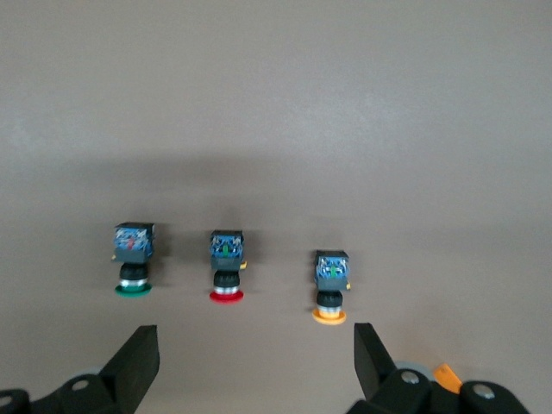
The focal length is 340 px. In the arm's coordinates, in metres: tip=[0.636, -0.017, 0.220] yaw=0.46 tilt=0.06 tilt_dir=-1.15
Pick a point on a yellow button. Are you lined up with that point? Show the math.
Yellow button: pixel (329, 289)
Going straight down, the gripper lands at: (267, 226)
Gap right in the picture ~ 0.069 m
Gap up in the picture ~ -0.065 m
Picture right, in the arm's axes = (cos(yaw), sin(yaw)) = (cos(0.46), sin(0.46)) = (0.896, 0.444)
Picture up, in the arm's axes = (-sin(yaw), cos(yaw)) = (-0.444, 0.896)
Move = gap right * picture right + gap up * picture up = 0.069 * (0.896, 0.444) + (-0.065) * (-0.444, 0.896) = (0.091, -0.028) m
New position = tip + move = (0.636, -0.017) + (0.091, -0.028) = (0.727, -0.045) m
Length of the move = sqrt(0.091**2 + (-0.028)**2) = 0.095 m
Lined up (within 0.02 m)? 0.095 >= 0.02, so no
